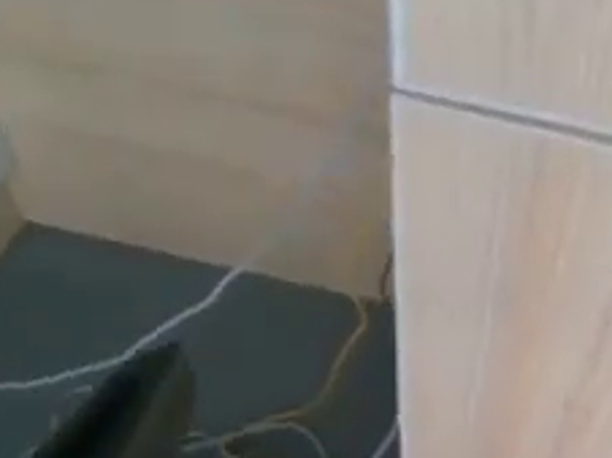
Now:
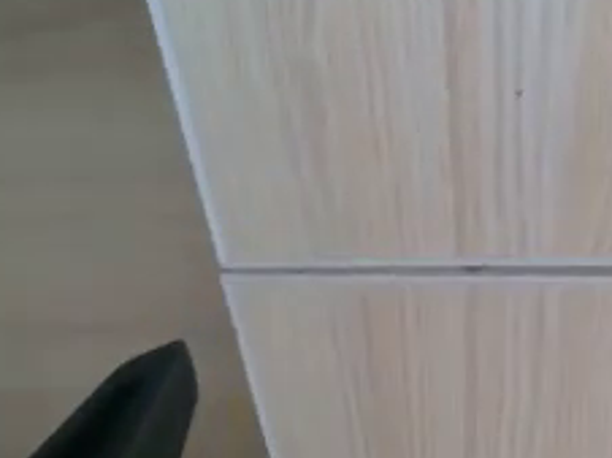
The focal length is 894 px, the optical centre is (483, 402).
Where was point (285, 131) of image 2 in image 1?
out of view
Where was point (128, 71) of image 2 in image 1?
out of view
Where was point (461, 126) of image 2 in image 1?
out of view
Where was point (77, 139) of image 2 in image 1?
out of view
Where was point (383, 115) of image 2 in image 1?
out of view
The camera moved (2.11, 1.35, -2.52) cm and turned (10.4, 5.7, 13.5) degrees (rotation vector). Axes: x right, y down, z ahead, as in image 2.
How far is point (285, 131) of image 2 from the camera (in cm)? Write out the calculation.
In image 1: out of view, so can't triangulate
Estimated depth ≈ 30.1 cm
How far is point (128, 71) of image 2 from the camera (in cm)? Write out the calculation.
In image 1: out of view, so can't triangulate
Estimated depth ≈ 79.7 cm
